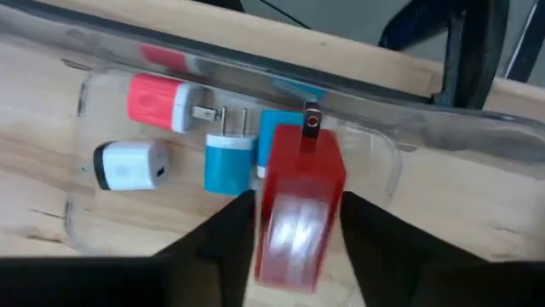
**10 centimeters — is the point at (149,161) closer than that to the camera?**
no

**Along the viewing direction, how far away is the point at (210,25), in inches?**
~7.0 inches

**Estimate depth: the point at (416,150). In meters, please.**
~0.183 meters

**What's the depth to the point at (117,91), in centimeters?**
~19.2 centimeters

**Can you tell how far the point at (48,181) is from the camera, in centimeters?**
~20.7 centimeters

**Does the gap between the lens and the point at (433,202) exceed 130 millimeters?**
yes

